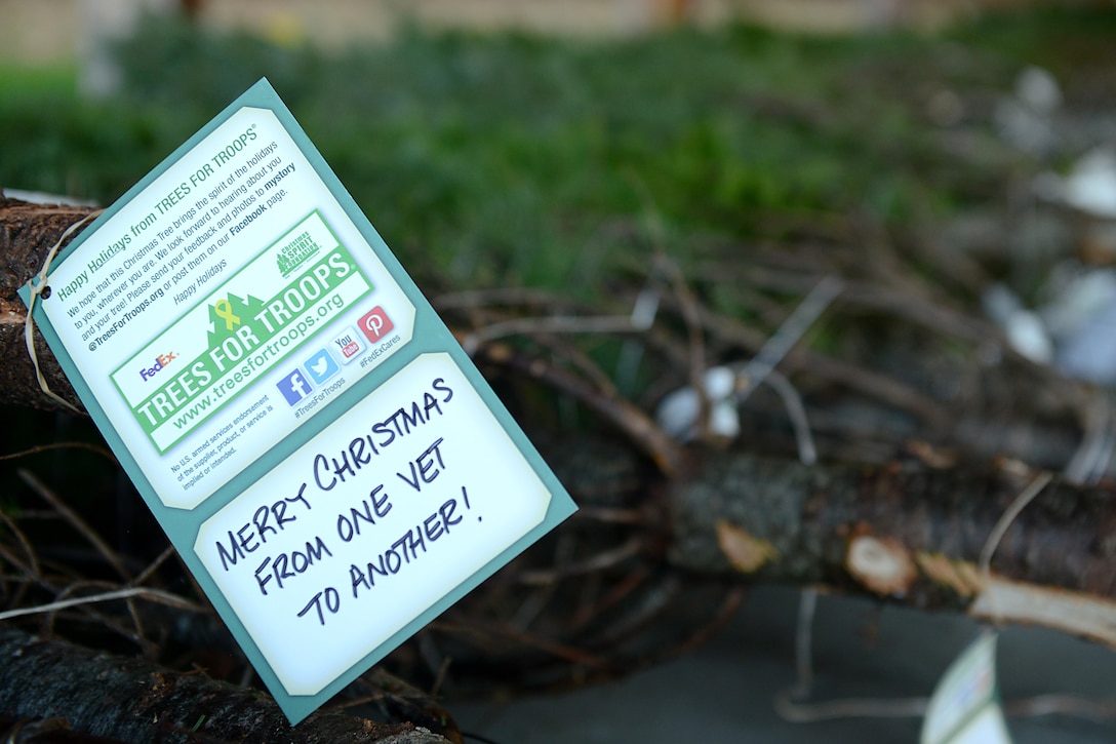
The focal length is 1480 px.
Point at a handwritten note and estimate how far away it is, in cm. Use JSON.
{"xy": [289, 402], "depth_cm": 40.6}
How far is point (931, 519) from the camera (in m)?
0.542
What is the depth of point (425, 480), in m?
0.406
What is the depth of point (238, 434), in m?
0.406
